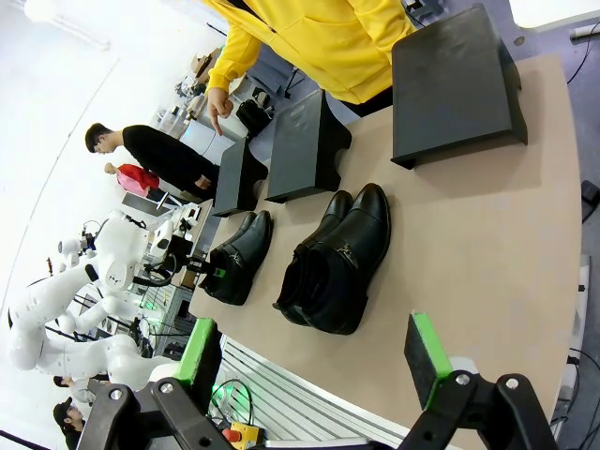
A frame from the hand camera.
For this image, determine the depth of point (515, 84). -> I'd estimate 402 millimetres.
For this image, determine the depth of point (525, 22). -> I'd estimate 453 millimetres.
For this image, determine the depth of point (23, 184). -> I'd estimate 3163 millimetres.
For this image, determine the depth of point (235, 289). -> I'd estimate 845 millimetres.
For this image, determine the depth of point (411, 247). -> I'd estimate 509 millimetres.
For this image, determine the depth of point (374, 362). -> I'd estimate 473 millimetres.
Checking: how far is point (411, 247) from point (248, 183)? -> Best guess: 688 millimetres.
